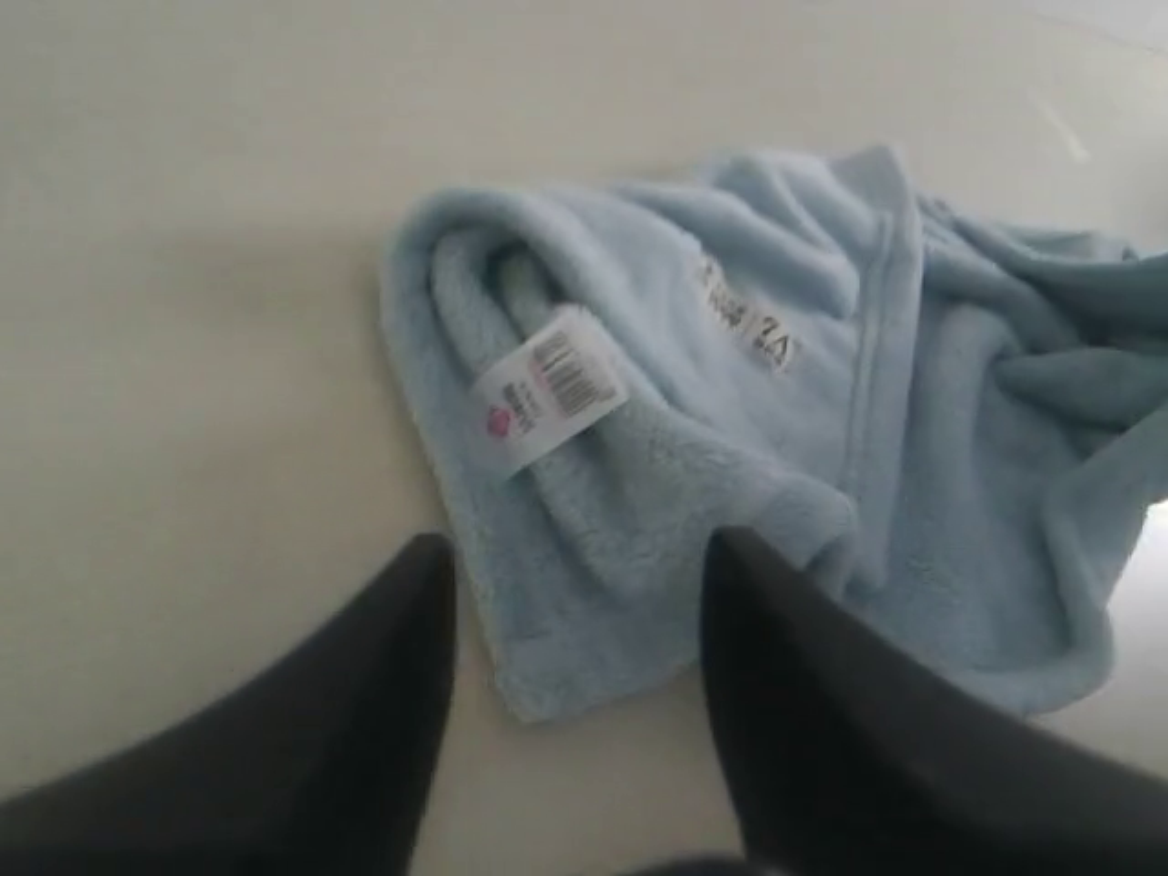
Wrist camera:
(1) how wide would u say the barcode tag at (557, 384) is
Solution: It measures about 0.045 meters.
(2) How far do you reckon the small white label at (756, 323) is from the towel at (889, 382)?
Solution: Looks like 0.064 meters.
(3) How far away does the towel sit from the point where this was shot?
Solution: It's roughly 0.356 meters from the lens.
